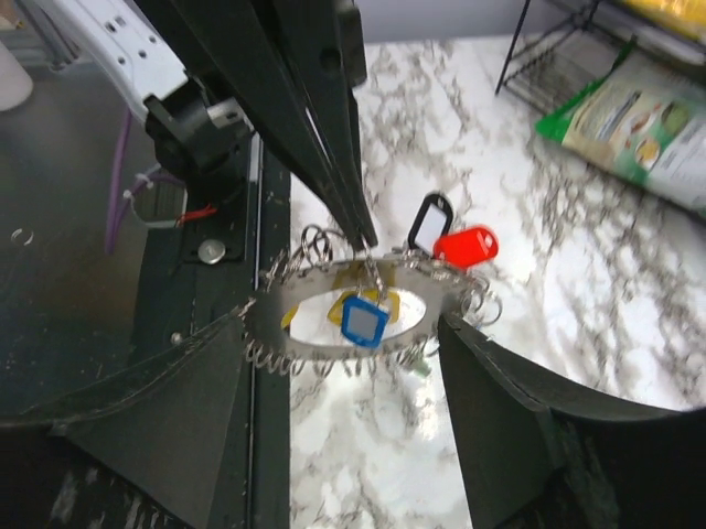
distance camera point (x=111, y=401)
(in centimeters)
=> 7.8 cm
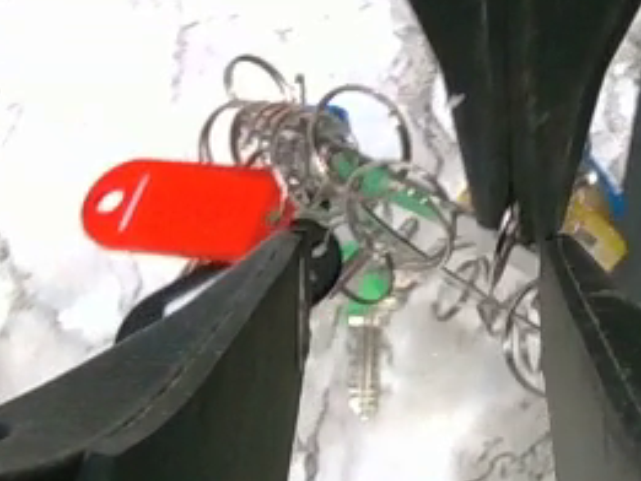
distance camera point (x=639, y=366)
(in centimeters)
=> 9.0 cm
